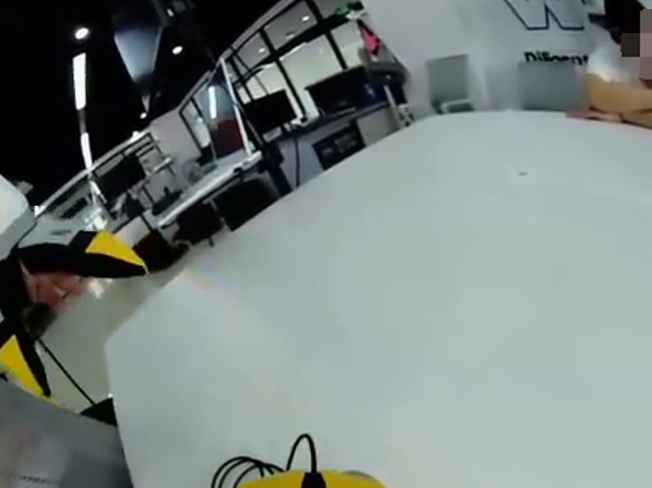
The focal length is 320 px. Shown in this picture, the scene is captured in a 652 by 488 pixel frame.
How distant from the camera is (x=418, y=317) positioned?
0.239m

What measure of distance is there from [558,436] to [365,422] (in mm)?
120

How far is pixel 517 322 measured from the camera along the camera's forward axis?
7.70 inches

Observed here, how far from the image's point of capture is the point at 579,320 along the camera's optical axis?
17.1 centimetres

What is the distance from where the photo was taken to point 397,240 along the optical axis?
35.7cm

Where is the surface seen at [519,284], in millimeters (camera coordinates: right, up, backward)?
(159, -25, -226)

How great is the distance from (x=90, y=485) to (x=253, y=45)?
4695 millimetres

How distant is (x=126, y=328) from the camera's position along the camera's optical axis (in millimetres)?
466

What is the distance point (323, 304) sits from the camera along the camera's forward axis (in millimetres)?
302

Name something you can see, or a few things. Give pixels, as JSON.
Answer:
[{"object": "ring", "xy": [301, 451]}]

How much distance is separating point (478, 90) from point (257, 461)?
2339 mm

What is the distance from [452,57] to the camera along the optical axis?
1.814 m

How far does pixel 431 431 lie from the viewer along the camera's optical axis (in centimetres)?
15.2

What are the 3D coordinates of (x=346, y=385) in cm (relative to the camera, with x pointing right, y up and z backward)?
(1.5, -9.8, -20.6)

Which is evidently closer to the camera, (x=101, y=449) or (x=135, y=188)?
(x=101, y=449)

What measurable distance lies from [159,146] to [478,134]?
5390 millimetres

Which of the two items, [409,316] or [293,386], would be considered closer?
[293,386]

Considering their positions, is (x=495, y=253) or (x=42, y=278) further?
(x=495, y=253)
